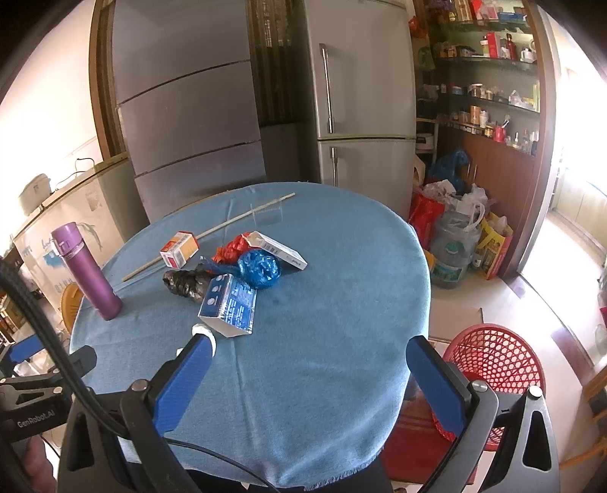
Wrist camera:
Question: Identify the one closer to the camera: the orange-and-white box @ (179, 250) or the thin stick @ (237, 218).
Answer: the orange-and-white box

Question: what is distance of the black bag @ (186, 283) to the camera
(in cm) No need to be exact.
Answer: around 37 cm

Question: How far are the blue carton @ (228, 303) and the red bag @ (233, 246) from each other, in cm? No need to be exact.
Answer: around 14 cm

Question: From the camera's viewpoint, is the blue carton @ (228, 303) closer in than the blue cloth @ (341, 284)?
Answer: yes

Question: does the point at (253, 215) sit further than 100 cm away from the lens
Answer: no

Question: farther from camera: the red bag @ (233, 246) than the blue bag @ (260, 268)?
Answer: yes

